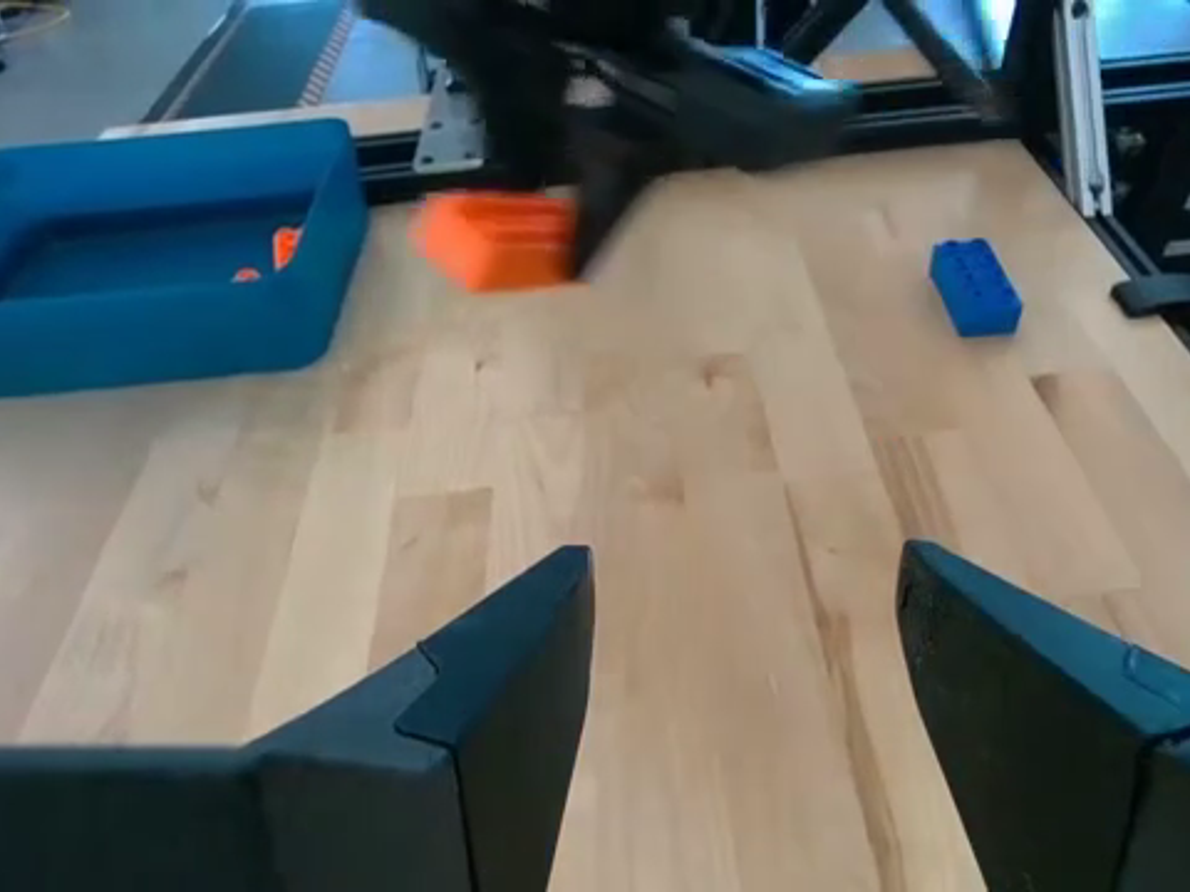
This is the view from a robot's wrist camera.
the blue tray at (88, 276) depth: 53.4 cm
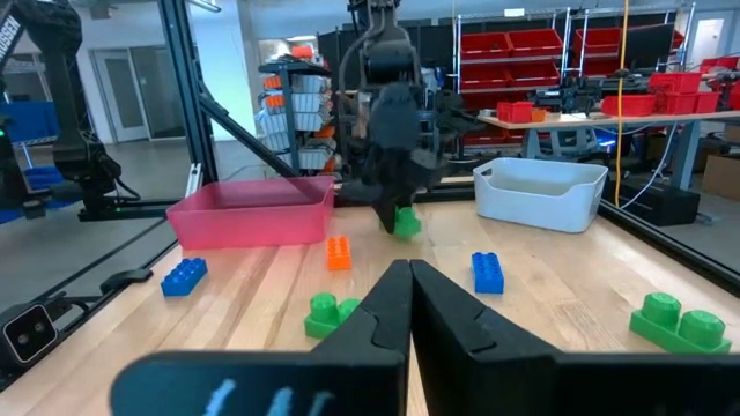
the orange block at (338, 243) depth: 53.5 cm
